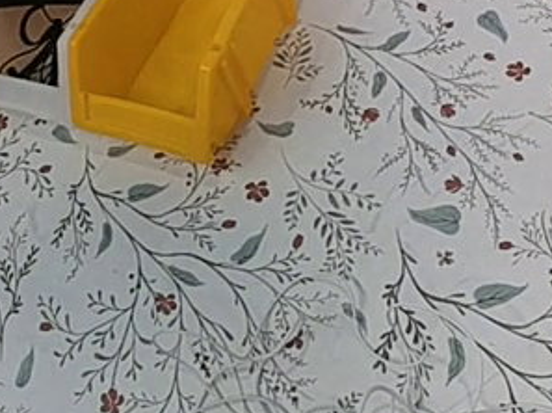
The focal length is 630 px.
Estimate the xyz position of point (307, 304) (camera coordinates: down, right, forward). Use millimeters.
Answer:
(59, 19, 382)

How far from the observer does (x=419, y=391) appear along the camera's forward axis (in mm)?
343

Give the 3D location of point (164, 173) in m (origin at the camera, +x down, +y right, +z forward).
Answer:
(-0.023, -0.080, 0.450)

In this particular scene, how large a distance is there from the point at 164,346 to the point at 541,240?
24.2 cm

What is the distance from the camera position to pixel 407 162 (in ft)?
1.337

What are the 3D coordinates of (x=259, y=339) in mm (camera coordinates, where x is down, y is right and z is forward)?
(80, -10, 379)

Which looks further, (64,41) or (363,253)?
(64,41)

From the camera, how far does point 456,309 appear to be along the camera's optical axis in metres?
0.358

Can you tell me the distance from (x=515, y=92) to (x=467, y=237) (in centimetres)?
11.2

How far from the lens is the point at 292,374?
0.365 meters

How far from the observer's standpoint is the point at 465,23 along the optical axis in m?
0.444

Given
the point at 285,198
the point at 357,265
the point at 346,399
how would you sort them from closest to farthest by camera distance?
the point at 346,399 < the point at 357,265 < the point at 285,198

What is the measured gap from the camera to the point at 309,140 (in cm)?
43.4

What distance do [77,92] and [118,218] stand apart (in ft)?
0.317

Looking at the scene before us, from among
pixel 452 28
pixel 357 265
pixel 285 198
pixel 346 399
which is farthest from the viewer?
pixel 452 28

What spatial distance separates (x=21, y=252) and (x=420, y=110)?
309 millimetres

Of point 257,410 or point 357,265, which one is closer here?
point 257,410

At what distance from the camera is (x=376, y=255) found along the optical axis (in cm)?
38.5

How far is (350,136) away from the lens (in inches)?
16.78

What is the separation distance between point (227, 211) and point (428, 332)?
15.5 cm

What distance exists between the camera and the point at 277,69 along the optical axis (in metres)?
0.466

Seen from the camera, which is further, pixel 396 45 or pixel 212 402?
pixel 396 45

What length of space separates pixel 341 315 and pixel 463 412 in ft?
0.305
